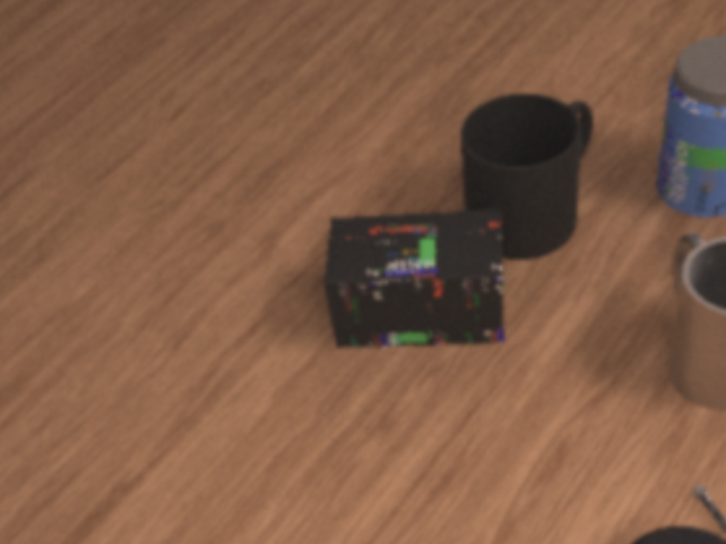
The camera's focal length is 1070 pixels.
[INFO] the box at (415, 279) depth (from camera): 745 millimeters
[INFO] straight-line distance point (376, 269) to the box at (415, 279): 30 millimeters
[INFO] nearest pick (the mug at (724, 342), the jar at (716, 126)): the mug
[INFO] depth to point (709, 295): 740 millimeters
[INFO] point (376, 269) depth value: 755 millimeters
